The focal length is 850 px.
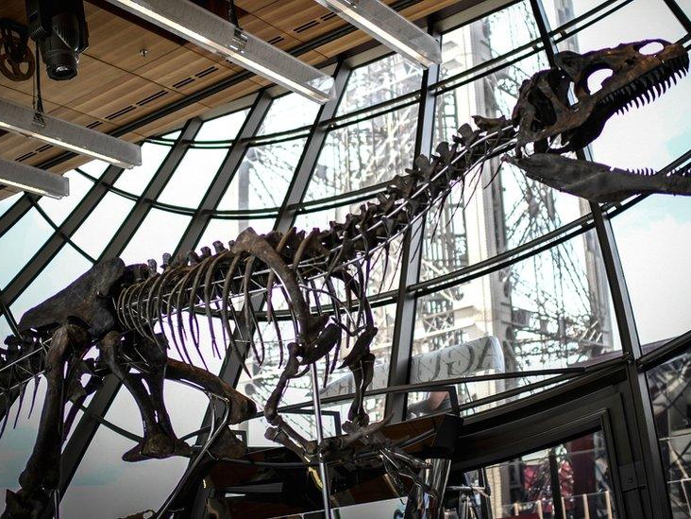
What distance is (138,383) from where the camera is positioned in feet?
17.3

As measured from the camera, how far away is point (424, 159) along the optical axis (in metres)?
4.10

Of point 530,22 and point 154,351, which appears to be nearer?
point 154,351

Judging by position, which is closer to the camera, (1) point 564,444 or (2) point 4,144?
(1) point 564,444

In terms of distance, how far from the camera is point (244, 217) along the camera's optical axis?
31.9 ft

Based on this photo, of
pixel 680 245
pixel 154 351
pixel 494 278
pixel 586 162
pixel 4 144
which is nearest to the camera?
pixel 586 162

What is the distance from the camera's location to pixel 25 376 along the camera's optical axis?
6094mm

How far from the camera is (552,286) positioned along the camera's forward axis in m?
7.33

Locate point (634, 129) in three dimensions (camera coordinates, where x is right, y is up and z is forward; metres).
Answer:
(2.38, 1.06, 7.10)

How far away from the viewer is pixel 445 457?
247 inches

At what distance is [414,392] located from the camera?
7.82 meters

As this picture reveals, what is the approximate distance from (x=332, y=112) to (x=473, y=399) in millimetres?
3783

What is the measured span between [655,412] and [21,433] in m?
7.11

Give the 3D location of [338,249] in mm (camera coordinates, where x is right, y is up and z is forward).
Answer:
(-36, 52, 4310)

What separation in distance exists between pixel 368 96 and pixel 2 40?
12.6ft

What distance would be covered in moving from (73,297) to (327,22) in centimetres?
426

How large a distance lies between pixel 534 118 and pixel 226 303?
1.97 metres

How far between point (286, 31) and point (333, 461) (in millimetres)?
5285

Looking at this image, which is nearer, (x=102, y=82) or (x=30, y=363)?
(x=30, y=363)

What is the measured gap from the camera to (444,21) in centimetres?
903

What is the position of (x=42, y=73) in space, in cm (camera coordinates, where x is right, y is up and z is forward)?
(-295, 181, 820)

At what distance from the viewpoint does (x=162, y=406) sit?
535 centimetres

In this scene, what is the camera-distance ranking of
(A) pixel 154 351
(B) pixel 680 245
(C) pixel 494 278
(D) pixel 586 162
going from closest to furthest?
(D) pixel 586 162, (A) pixel 154 351, (B) pixel 680 245, (C) pixel 494 278
